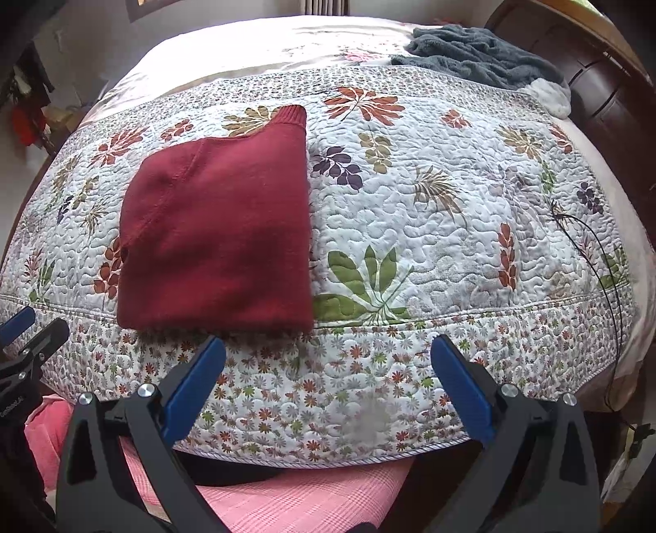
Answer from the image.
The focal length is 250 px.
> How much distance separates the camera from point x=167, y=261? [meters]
0.242 meters
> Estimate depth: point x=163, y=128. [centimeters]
41.2 centimeters
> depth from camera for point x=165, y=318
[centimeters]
23.2 centimeters
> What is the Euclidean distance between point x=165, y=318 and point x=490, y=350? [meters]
0.381 meters
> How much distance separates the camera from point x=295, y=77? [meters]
0.499 meters
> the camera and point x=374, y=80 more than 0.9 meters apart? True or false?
false
